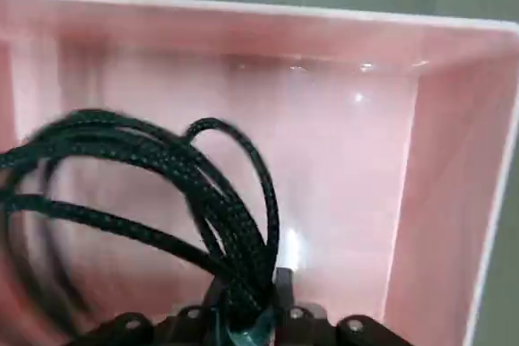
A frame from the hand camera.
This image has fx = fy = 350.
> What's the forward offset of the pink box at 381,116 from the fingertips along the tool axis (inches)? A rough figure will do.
Approximately 4in.
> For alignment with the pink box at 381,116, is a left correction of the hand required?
No
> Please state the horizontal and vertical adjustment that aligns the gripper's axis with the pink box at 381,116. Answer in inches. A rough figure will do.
Right by 3in, then up by 3in.
